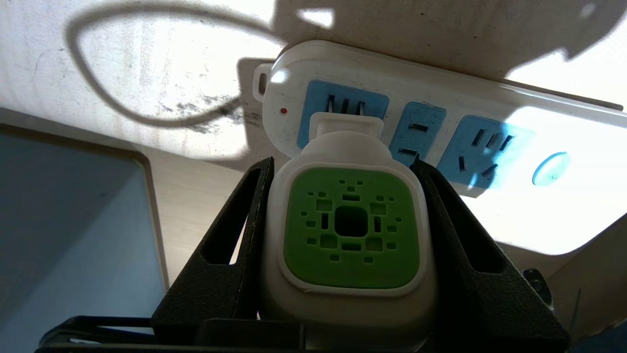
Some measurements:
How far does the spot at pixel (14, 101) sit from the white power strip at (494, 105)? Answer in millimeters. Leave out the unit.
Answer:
269
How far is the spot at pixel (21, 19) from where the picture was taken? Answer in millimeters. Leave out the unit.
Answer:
161
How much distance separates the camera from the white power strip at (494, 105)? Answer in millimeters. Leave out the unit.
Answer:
162
